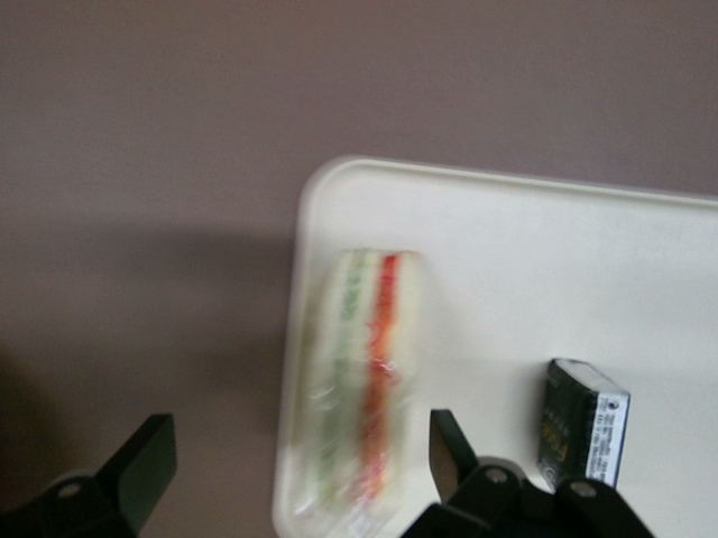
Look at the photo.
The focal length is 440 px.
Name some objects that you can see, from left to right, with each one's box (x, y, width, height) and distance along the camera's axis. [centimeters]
1. white tray: [274, 159, 444, 379], 26.9 cm
2. wrapped sandwich: [297, 250, 121, 287], 21.4 cm
3. small black box: [538, 359, 92, 129], 21.7 cm

